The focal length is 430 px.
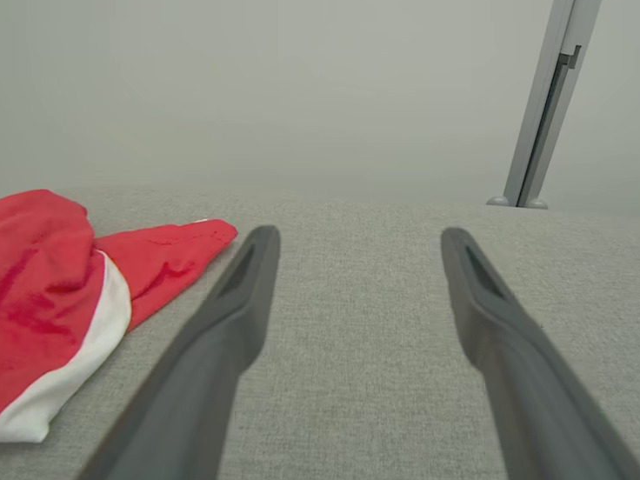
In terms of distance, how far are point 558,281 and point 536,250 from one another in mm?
49

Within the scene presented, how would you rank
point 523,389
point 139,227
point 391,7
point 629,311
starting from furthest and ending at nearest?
1. point 391,7
2. point 139,227
3. point 629,311
4. point 523,389

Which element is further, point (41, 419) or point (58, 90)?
point (58, 90)

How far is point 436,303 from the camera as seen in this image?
0.952 feet

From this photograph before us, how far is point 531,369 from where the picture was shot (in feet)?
0.21

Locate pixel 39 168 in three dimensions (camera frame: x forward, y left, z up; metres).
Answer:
(0.829, 0.511, 0.134)

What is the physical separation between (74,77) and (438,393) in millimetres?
764

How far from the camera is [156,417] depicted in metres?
0.07

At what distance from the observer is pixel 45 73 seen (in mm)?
727

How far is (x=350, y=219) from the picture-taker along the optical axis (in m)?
0.40

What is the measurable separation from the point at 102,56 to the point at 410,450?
74.1 cm

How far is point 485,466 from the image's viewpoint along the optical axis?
0.653 ft

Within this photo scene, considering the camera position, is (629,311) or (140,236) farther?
(140,236)

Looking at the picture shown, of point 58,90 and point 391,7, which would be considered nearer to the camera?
point 391,7

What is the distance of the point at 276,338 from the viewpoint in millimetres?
268

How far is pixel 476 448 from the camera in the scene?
0.21m

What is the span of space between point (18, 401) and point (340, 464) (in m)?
0.15

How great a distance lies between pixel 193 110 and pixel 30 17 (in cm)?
28.0

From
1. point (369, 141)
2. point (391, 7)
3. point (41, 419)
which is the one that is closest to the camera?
point (41, 419)

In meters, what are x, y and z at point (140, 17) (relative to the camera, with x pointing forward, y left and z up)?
(0.656, 0.272, 0.340)

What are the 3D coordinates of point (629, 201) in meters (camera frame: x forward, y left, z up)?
(0.694, -0.554, 0.068)

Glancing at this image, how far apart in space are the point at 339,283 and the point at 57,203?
0.686 feet

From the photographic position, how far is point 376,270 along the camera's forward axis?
1.063ft
